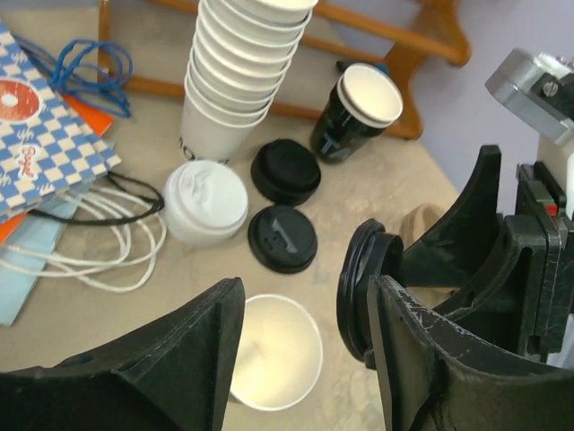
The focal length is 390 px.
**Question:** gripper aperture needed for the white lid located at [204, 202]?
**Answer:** roughly 86mm

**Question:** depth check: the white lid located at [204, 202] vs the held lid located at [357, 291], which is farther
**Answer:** the white lid

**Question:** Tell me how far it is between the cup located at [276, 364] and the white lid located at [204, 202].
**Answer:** roughly 181mm

